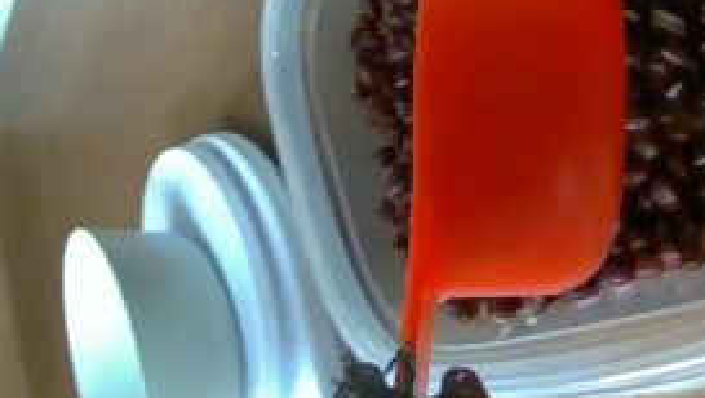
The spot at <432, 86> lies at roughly 0.097 meters from the camera.
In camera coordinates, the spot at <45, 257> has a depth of 0.910 meters.
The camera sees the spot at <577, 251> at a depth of 0.100 meters.
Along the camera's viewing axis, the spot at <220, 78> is 0.446 meters out.
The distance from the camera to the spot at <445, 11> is 0.098 meters.
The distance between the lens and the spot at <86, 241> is 0.399 meters.
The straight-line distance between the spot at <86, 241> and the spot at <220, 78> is 0.108 meters.
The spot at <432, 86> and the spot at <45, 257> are 0.878 meters apart.
